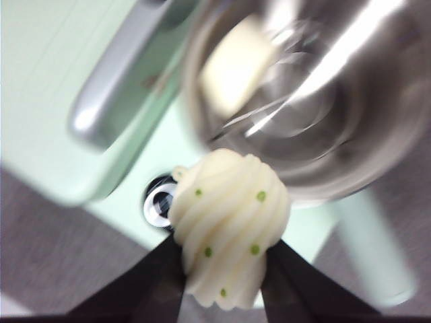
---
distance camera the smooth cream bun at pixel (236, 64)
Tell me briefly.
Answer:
Measured from the camera, the smooth cream bun at pixel (236, 64) is 197 millimetres away.
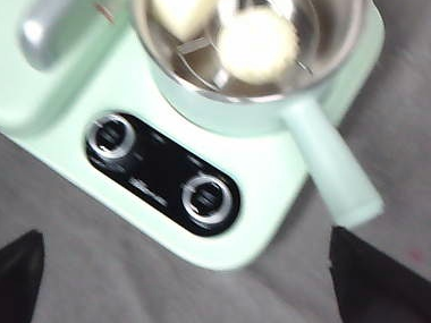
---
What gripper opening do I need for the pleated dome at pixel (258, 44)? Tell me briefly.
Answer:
The pleated dome at pixel (258, 44) is approximately 58 millimetres in width.
